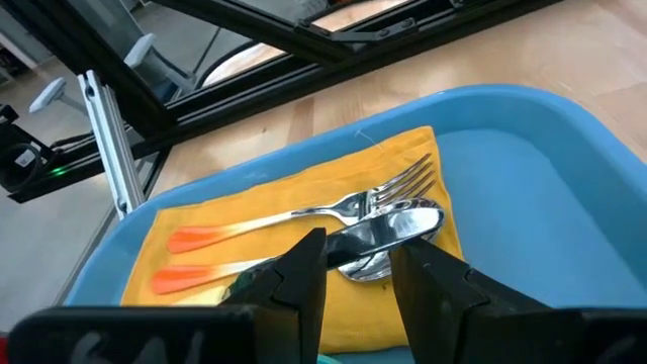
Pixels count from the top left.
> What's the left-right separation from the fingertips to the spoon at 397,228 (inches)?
My estimate is 0.4 in right.
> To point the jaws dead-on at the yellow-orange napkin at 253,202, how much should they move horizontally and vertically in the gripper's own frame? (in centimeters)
It's 6.3 cm left and 4.0 cm down.
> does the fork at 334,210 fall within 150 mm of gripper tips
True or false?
True.
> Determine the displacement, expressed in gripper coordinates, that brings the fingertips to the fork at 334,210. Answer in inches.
Shift 0.2 in left, 1.2 in down and 3.4 in forward.
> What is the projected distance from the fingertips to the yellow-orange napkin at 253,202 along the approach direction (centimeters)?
12.2 cm more.
